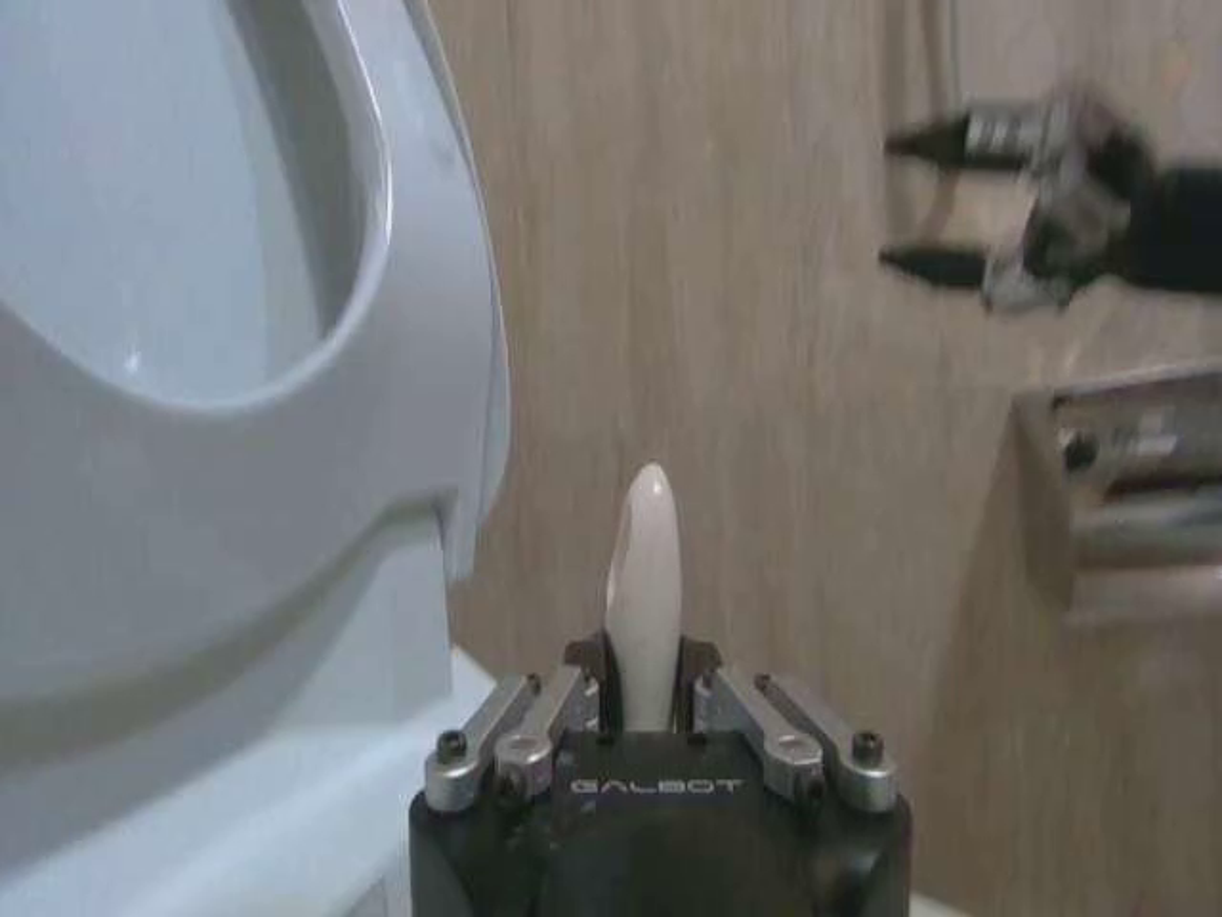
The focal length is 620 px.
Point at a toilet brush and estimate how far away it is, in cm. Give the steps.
Position in the image: (644, 564)
Edges: (606, 595), (683, 598)
Apparent size = √((683 - 606)² + (598 - 595)²) = 77 px
True size ≈ 2.4 cm
Depth = focal length × true size / apparent size = 620 × 2.4 / 77 = 19.3 cm
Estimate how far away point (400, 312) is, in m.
0.295
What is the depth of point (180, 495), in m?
0.196
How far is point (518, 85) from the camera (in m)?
0.676
